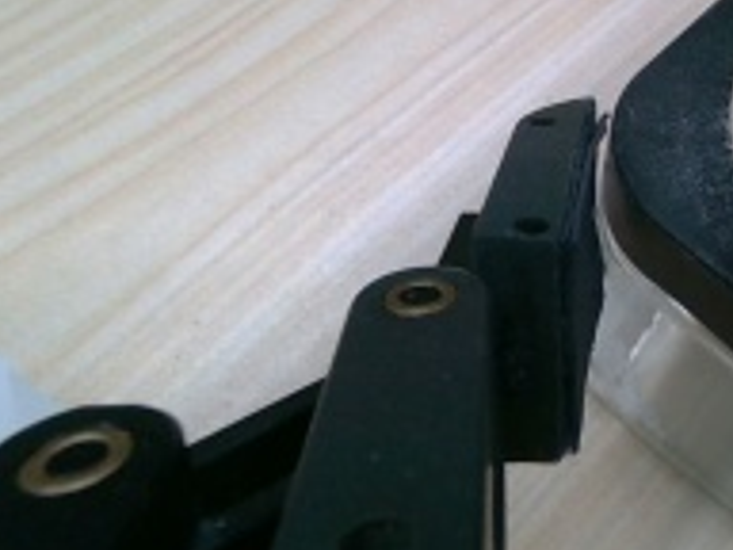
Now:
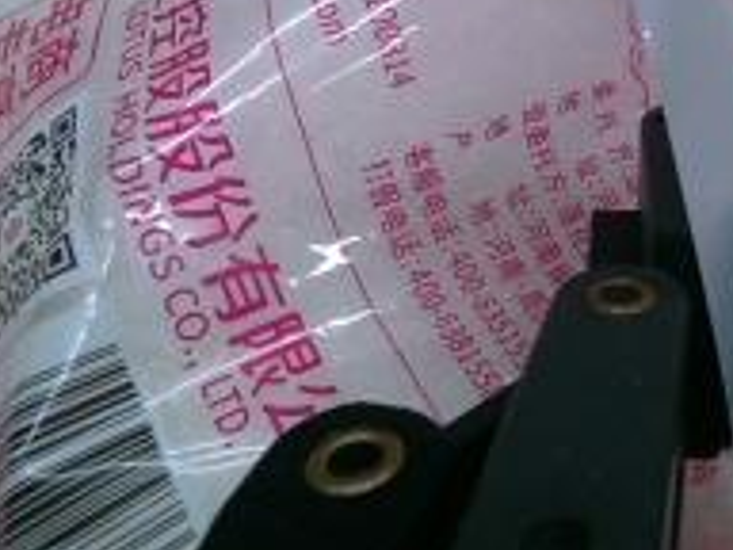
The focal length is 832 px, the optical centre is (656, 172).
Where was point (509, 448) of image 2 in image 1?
on the gripper
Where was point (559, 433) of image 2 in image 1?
on the gripper
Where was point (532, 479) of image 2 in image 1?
on the gripper
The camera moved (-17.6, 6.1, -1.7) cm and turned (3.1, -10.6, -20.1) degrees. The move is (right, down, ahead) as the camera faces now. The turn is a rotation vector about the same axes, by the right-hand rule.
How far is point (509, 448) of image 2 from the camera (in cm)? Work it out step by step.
In image 1: it moves with the camera, so can't triangulate
Estimated depth ≈ 5.7 cm
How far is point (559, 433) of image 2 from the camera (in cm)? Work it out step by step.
In image 1: it moves with the camera, so can't triangulate
Estimated depth ≈ 5.9 cm
